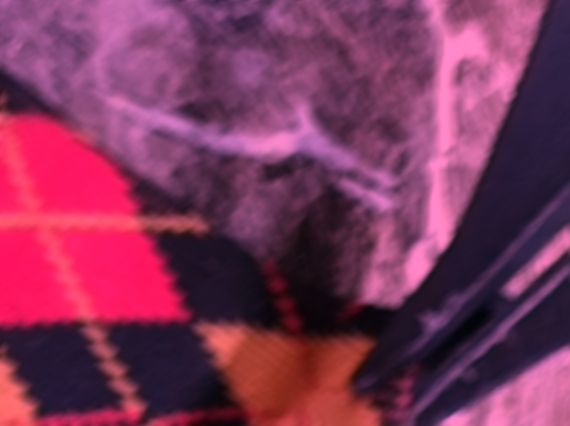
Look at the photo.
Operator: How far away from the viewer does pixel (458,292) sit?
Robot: Approximately 4.1 inches.
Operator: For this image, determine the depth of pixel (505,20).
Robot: Estimated at 8.1 inches.
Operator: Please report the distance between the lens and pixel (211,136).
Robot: Maybe 5.9 inches.
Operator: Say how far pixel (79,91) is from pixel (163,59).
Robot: roughly 0.8 inches
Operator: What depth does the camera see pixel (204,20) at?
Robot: About 6.0 inches.
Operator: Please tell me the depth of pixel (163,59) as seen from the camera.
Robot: I'd say 5.8 inches.
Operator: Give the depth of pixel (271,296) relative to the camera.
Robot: 5.4 inches, roughly.
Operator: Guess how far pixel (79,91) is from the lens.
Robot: About 5.3 inches.
